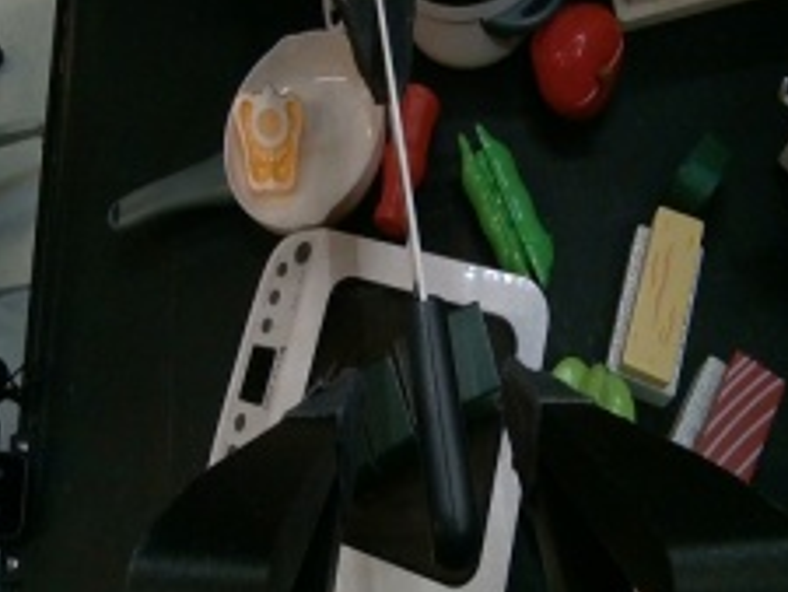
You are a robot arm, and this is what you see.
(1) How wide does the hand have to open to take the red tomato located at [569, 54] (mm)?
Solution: 54 millimeters
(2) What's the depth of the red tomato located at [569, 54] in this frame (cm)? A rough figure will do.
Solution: 34 centimeters
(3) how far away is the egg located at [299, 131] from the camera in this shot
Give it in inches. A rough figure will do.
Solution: 15 inches
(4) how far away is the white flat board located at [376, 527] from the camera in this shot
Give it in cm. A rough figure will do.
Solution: 29 centimeters
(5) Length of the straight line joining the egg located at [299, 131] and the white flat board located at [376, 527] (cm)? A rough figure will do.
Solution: 22 centimeters
